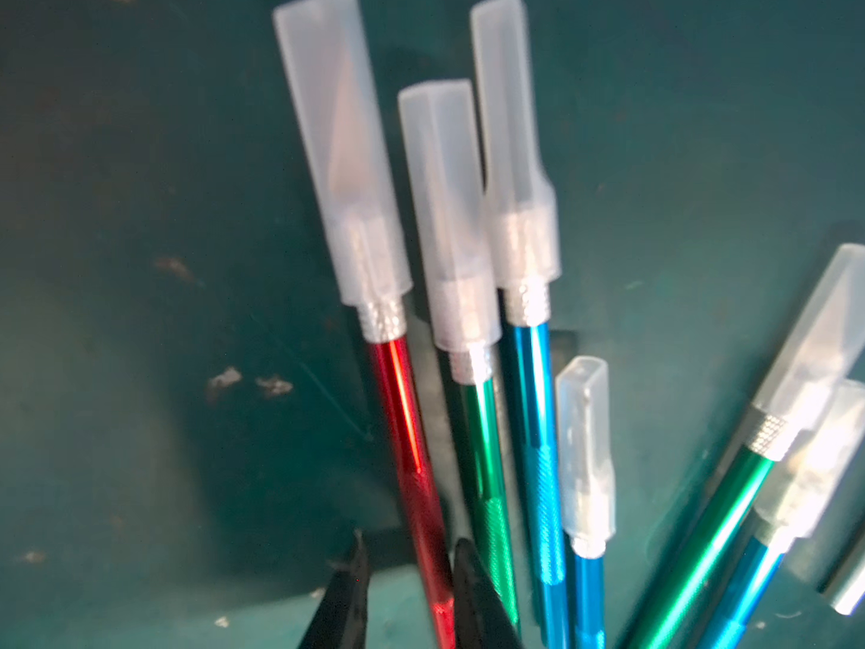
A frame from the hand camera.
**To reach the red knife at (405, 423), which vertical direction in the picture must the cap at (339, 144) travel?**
Down.

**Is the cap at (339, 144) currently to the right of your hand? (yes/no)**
No.

